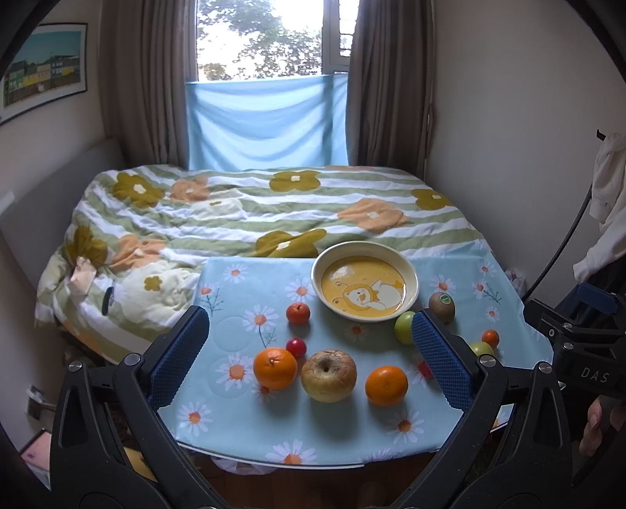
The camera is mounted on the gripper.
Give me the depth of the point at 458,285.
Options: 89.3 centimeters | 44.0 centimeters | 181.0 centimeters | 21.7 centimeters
44.0 centimeters
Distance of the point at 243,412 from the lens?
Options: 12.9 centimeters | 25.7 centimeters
25.7 centimeters
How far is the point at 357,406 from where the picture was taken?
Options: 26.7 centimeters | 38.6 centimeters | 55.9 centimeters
26.7 centimeters
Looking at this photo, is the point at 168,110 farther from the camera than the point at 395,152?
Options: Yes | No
No
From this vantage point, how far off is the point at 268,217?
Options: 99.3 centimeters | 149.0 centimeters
99.3 centimeters
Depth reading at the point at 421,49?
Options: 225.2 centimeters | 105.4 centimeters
105.4 centimeters
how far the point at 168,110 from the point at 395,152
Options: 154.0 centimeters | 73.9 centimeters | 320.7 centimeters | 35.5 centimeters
154.0 centimeters
